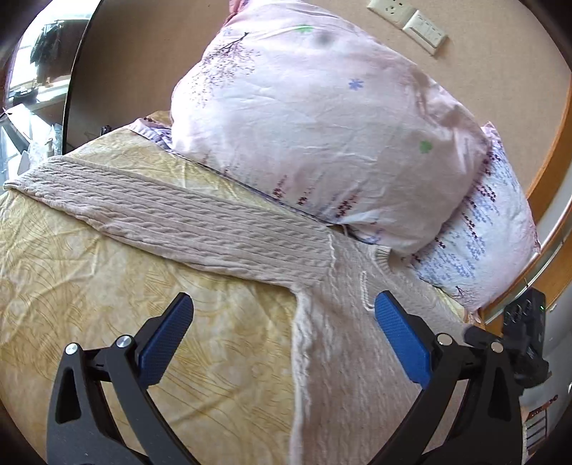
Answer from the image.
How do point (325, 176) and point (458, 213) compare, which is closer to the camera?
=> Point (325, 176).
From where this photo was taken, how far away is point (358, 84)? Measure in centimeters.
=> 22.4 centimeters.
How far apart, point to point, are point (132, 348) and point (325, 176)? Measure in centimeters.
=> 28.4 centimeters.
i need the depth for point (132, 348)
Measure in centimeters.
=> 5.7 centimeters.
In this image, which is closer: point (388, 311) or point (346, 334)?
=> Point (388, 311).
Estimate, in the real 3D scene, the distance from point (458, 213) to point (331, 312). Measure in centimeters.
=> 40.1 centimeters.
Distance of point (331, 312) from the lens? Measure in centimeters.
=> 21.5 centimeters.
